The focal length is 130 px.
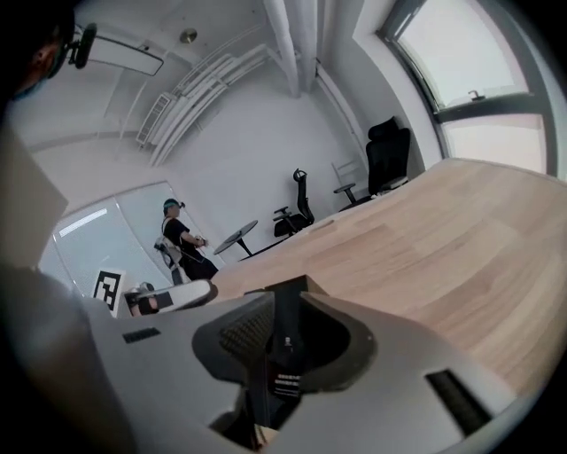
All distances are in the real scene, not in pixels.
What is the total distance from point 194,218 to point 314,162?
245.8 cm

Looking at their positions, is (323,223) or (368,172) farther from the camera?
(368,172)

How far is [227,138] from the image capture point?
6.133 ft

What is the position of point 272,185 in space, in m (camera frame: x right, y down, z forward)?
(-0.204, -0.642, 2.060)

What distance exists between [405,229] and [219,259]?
291.4 cm

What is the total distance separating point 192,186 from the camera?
221.8 cm

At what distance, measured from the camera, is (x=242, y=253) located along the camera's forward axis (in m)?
2.63

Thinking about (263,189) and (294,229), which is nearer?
(294,229)

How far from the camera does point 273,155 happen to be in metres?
1.90

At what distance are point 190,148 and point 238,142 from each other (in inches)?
39.59

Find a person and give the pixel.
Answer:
[182, 235]

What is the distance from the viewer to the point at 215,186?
7.120ft

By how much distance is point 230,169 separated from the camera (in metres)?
2.04

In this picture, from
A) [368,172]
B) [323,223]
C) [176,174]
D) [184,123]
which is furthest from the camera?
[176,174]

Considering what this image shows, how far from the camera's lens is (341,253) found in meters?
0.32

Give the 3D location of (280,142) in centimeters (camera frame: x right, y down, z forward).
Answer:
(-7.4, -125.5, 181.3)

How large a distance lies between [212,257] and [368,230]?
274.6 cm

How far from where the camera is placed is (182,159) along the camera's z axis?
6.740ft
